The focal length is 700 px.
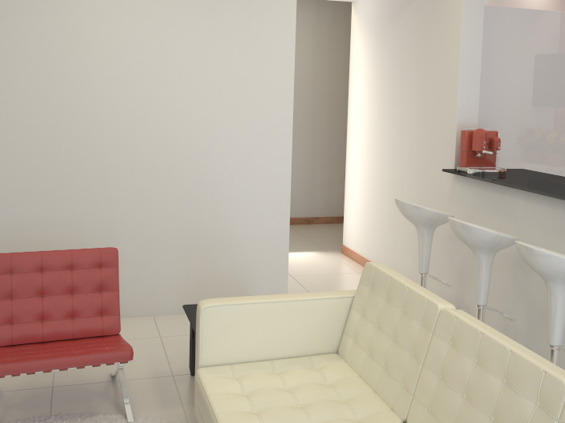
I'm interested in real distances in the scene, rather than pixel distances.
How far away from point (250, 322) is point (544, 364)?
62.0 inches

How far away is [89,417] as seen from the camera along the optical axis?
3858mm

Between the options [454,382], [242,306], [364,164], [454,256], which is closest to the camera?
[454,382]

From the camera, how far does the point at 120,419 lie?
12.6ft

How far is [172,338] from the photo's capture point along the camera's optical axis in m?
5.07

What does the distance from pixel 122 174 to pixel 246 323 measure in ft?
7.36

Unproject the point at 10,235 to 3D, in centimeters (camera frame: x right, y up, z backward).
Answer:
(-196, -17, -515)

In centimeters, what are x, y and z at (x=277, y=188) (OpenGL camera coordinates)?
(-4, 19, -565)

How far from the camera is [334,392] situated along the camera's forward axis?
3.20 m

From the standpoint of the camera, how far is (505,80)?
5.63 m

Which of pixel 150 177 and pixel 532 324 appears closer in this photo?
pixel 532 324

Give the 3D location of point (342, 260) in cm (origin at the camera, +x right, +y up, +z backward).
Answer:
(64, -51, -752)

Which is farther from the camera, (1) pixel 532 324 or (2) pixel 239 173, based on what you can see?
(2) pixel 239 173

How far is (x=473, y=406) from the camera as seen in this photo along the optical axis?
8.25 feet

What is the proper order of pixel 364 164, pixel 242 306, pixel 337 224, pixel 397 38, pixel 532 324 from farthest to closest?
pixel 337 224, pixel 364 164, pixel 397 38, pixel 532 324, pixel 242 306

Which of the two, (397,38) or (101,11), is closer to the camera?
(101,11)

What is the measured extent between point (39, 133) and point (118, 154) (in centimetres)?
57

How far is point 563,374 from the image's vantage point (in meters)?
2.21

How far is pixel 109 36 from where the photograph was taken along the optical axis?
5091 millimetres

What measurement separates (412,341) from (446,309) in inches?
10.3

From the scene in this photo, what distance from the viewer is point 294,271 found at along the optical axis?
701 cm

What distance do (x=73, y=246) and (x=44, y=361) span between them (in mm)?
1796

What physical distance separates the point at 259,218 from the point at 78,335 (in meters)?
1.95
